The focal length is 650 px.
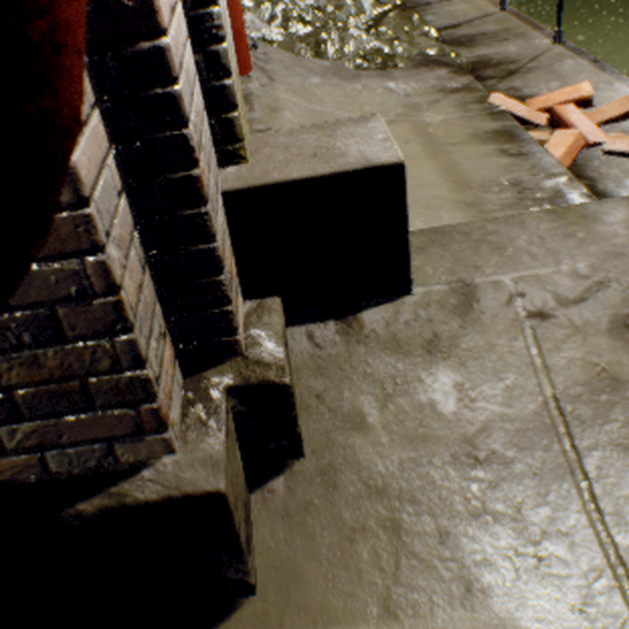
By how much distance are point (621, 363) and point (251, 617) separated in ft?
3.79

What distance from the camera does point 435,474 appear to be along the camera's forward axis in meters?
1.74

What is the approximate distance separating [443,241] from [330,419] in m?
0.74

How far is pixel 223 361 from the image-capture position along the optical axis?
5.48 ft

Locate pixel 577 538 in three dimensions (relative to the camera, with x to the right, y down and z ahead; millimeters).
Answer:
(608, 512, 1642)

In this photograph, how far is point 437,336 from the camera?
6.18 ft

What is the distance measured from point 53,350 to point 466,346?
3.67ft

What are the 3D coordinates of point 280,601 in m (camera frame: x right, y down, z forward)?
(-0.09, 0.66, 1.60)

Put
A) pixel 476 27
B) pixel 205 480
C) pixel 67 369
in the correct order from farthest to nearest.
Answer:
pixel 476 27, pixel 205 480, pixel 67 369

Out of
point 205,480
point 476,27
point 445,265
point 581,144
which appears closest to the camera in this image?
point 205,480

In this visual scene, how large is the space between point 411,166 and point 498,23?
9.02 feet

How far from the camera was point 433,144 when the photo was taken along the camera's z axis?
302cm

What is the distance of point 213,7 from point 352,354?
1.01 m

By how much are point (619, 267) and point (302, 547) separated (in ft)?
3.90

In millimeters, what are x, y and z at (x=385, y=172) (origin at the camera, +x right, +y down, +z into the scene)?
(184, -382, 1701)

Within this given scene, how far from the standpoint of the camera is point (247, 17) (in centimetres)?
422

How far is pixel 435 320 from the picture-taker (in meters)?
1.90

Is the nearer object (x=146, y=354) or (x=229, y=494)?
(x=146, y=354)

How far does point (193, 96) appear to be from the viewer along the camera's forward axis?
1.41 meters

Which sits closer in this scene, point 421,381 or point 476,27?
point 421,381

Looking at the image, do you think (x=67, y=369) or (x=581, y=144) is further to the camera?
(x=581, y=144)

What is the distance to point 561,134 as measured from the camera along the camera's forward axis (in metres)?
3.07

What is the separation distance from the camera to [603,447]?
1.74 m
